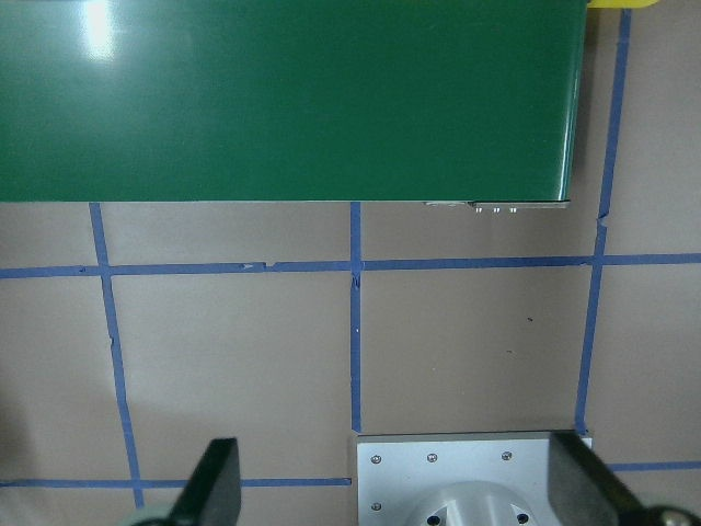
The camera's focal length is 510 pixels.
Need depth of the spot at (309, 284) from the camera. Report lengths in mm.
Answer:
Approximately 503mm.
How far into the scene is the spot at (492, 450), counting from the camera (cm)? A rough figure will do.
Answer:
It's 54cm away.
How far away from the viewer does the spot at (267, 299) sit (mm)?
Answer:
507mm.
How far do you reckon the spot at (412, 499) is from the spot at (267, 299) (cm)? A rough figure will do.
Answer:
That's roughly 27cm.
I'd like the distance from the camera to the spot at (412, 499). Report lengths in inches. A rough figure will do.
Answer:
22in.
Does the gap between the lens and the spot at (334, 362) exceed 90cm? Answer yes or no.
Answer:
no
